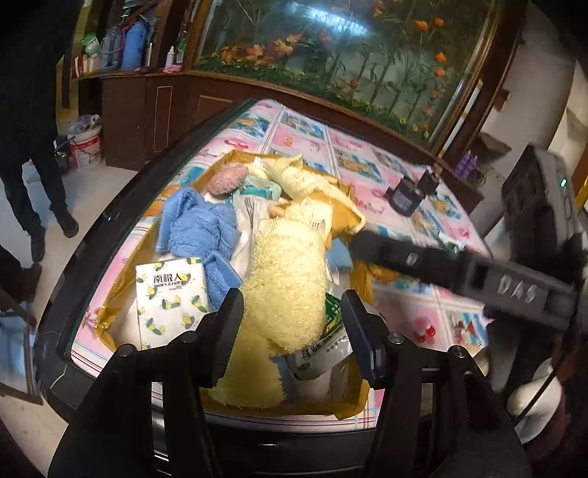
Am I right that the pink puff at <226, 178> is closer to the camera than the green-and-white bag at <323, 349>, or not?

No

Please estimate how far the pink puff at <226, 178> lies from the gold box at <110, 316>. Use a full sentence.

A straight line from the pink puff at <226, 178> to the gold box at <110, 316> would be 0.183 meters long.

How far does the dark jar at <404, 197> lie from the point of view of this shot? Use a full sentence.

Looking through the camera, the dark jar at <404, 197> is about 0.381 meters away.

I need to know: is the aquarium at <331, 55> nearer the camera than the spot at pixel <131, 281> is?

No

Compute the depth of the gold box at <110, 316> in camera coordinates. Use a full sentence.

Measured from the camera, the gold box at <110, 316> is 0.109 meters away.

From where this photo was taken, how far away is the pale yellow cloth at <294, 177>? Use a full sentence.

The range from the camera to the pale yellow cloth at <294, 177> is 0.273 meters.

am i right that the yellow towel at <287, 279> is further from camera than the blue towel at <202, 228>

No

